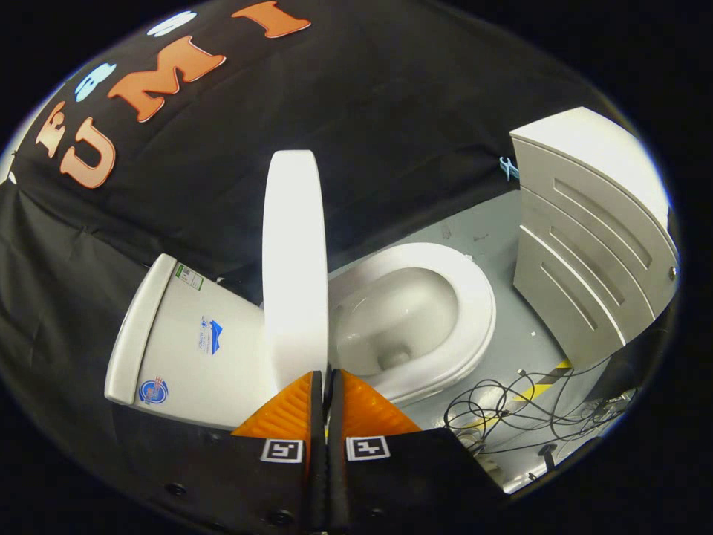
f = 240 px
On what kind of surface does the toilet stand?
The toilet stands on a grey floor.
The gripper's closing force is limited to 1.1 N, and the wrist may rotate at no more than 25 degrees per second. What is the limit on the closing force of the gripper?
The closing force of the gripper is limited to 1.1 N.
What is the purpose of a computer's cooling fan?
A cooling fan moves air through the computer to carry heat away from its components.
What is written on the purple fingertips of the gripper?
The fingertips are orange, not purple.
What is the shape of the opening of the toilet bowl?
Roughly oval.
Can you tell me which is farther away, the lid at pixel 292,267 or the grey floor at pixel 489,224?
the grey floor
